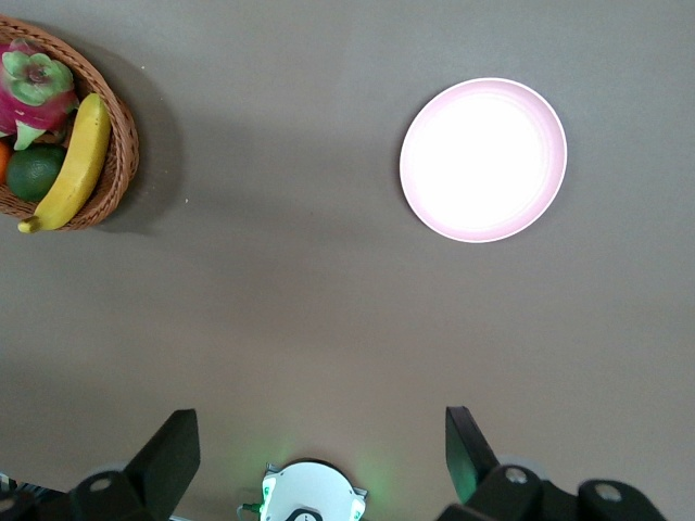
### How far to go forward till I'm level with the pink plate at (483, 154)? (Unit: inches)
14.5

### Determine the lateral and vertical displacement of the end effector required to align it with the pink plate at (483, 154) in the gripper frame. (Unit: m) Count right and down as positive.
(0.178, -0.150)

